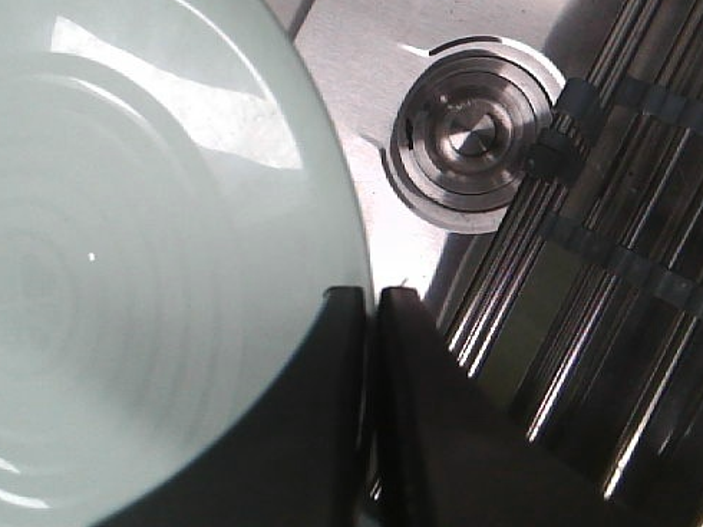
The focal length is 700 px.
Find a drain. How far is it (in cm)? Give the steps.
Position in the image: (471, 115)
Opposite edges: (425, 217), (509, 42)
Apparent span = sqrt((509 - 425)^2 + (217 - 42)^2) = 194 px
Actual span ≈ 13.7 cm
Distance from the camera = focal length * actual span / apparent span = 700 * 13.7 / 194 = 49.4 cm
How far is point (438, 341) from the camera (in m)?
0.10
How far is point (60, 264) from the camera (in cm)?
16.1
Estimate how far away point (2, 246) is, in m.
0.17
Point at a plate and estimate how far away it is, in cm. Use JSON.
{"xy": [137, 211], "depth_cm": 15.5}
